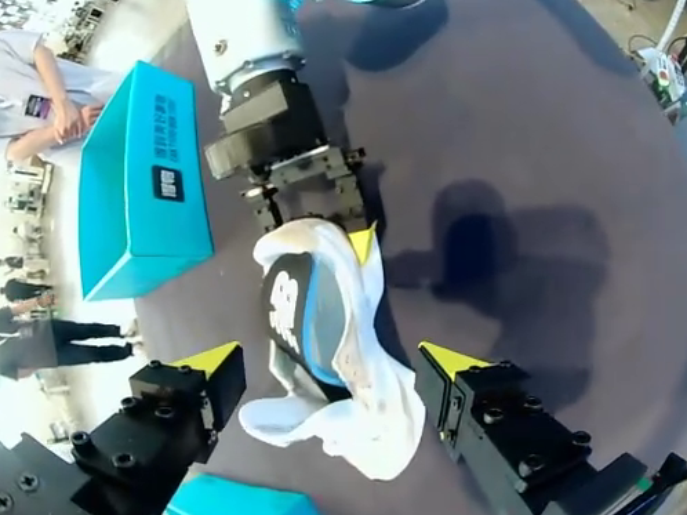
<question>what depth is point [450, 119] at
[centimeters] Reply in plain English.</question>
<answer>That's 26.8 centimetres.</answer>
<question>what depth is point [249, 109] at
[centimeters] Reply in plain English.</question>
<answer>That's 21.0 centimetres.</answer>
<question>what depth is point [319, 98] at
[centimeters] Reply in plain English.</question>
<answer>That's 33.1 centimetres.</answer>
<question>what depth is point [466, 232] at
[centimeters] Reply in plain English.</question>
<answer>That's 26.7 centimetres.</answer>
